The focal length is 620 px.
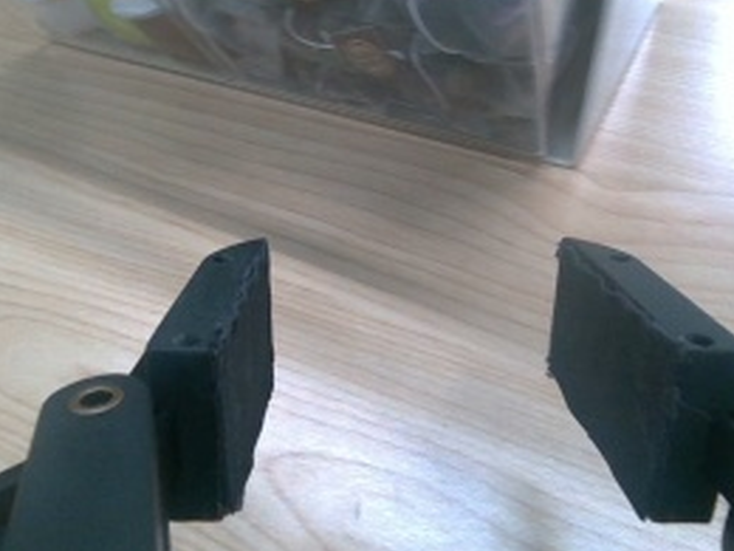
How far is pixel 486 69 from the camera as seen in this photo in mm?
160

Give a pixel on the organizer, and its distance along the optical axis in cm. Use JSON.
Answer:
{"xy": [326, 9], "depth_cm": 16.8}

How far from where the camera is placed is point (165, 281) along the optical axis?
180 mm

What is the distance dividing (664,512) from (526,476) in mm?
58

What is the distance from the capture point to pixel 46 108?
253 millimetres

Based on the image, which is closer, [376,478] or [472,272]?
[376,478]

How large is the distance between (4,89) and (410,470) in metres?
0.25

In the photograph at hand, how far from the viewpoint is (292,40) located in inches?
7.59

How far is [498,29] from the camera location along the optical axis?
14.4 centimetres

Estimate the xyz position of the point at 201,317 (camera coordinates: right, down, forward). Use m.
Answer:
(-0.021, 0.005, 0.077)

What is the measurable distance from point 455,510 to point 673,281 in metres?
0.09

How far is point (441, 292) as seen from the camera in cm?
16.8

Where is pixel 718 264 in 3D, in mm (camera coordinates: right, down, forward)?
(94, -3, 164)

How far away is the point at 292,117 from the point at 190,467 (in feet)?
0.58

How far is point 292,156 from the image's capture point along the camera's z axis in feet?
0.70

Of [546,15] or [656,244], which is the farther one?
[656,244]

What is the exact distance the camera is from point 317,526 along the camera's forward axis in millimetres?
130

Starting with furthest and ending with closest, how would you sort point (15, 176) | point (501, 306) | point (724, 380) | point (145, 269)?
point (15, 176), point (145, 269), point (501, 306), point (724, 380)
